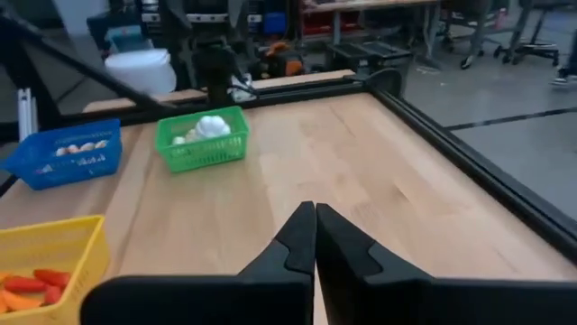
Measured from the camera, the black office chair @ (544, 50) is 3327 millimetres away.
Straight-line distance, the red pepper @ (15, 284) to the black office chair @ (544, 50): 4652 millimetres.
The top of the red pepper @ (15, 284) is 17 millimetres above the table.
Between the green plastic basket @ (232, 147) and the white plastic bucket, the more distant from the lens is the white plastic bucket.
